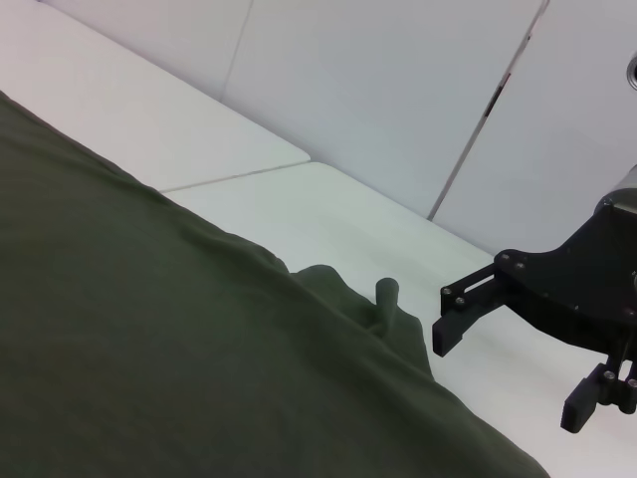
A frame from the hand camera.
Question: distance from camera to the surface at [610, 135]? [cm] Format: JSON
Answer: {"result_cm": 74.8}

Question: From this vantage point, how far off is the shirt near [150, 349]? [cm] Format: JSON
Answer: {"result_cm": 38.0}

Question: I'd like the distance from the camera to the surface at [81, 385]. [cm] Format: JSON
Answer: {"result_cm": 33.4}

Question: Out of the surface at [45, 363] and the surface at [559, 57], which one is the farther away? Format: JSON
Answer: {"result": "surface at [559, 57]"}

